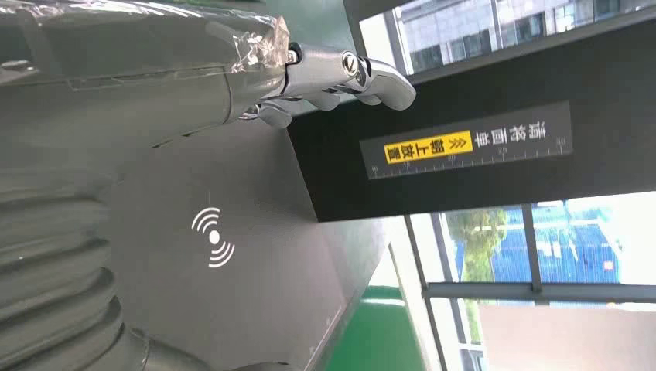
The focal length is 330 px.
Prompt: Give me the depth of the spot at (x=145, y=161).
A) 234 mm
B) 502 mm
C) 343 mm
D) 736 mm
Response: A

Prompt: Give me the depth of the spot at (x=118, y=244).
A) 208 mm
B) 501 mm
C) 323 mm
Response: A

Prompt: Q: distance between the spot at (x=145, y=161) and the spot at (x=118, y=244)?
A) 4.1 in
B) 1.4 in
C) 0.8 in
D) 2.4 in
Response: D

